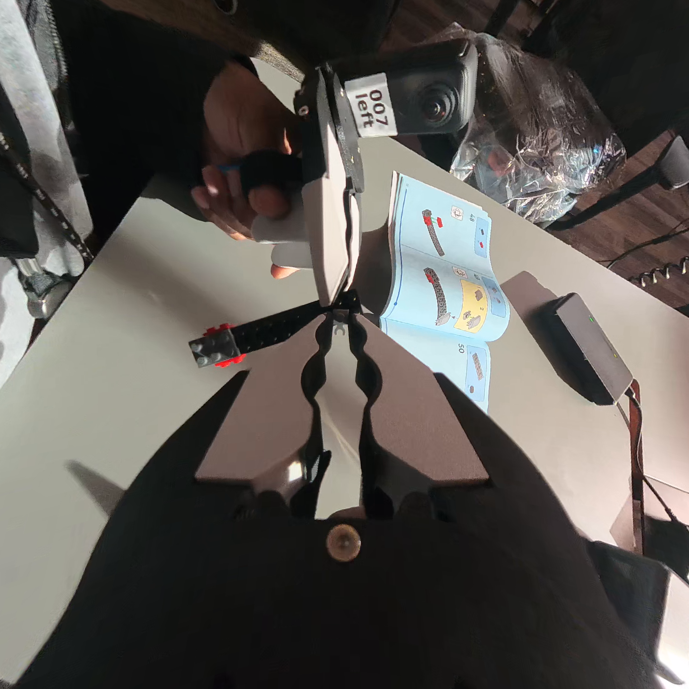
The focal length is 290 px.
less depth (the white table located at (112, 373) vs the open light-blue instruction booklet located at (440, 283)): The white table
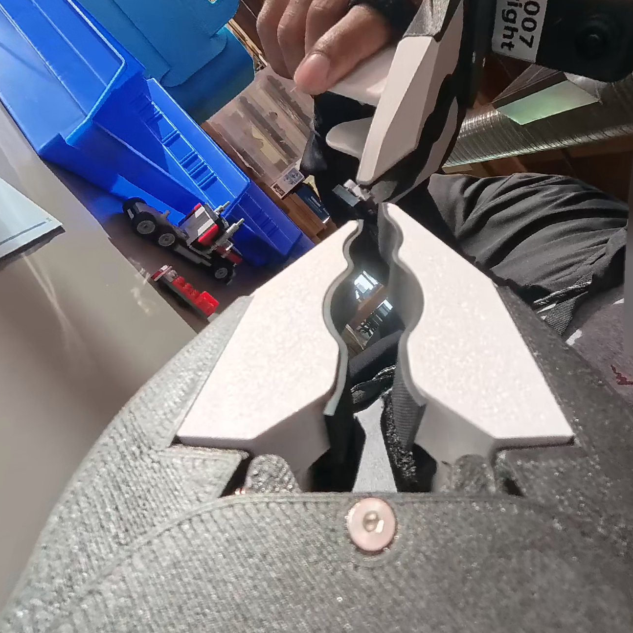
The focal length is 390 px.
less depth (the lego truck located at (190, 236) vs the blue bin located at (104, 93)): The blue bin
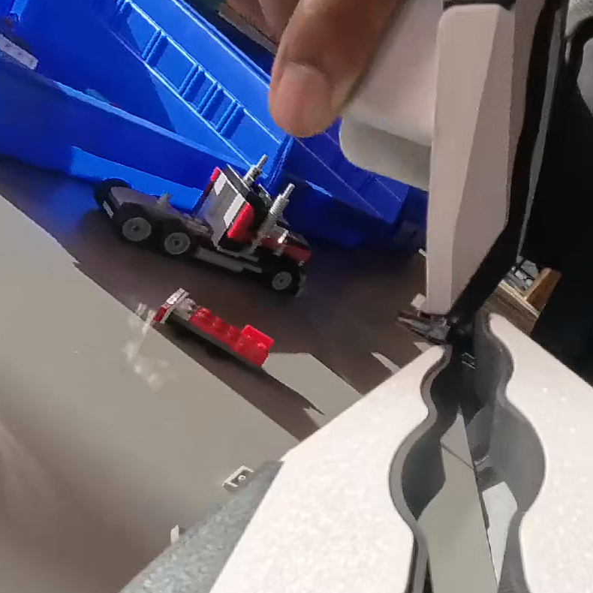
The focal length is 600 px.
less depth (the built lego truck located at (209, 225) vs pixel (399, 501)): Pixel (399, 501)
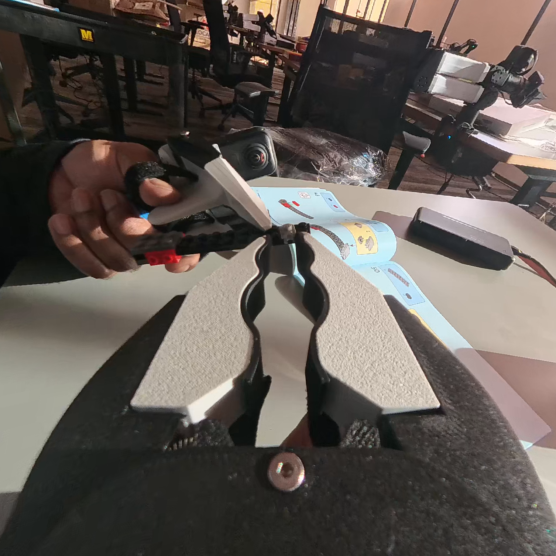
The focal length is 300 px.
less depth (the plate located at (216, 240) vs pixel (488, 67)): The plate located at (216, 240)
